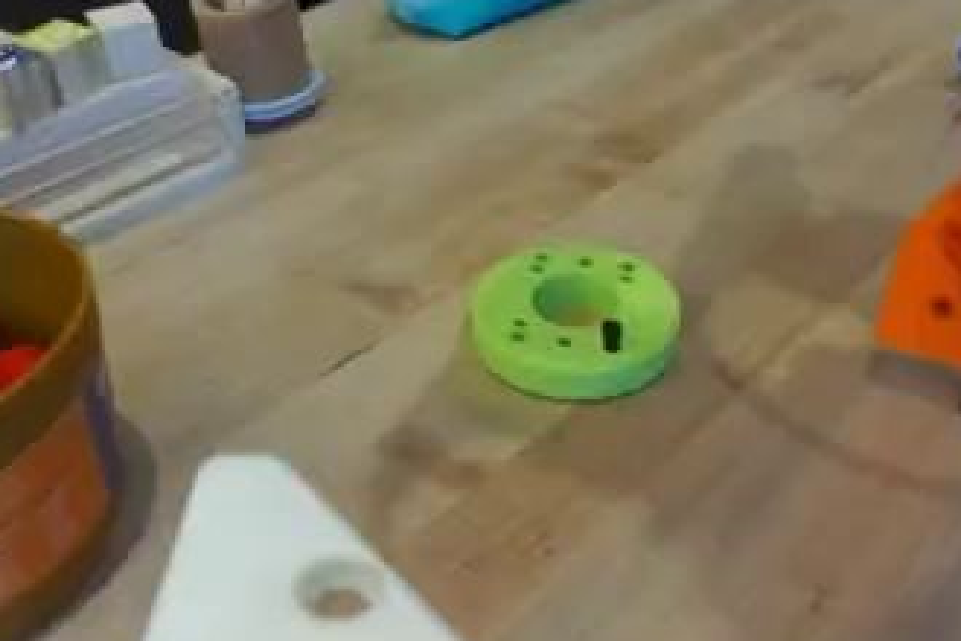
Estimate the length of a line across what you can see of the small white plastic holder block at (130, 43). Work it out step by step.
Actual span ≈ 3.6 cm
Endpoints: (116, 6), (143, 74)
Span in the image = √((143 − 116)² + (74 − 6)²) = 73 px
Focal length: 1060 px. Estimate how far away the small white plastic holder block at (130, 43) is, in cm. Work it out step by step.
Distance = focal length × actual span / span in the image = 1060 × 3.6 / 73 = 52.3 cm
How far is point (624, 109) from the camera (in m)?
0.627
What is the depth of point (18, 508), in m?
0.310
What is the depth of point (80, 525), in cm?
33.7
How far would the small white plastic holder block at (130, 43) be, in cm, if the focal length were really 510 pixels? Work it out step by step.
Distance = focal length × actual span / span in the image = 510 × 3.6 / 73 = 25.2 cm
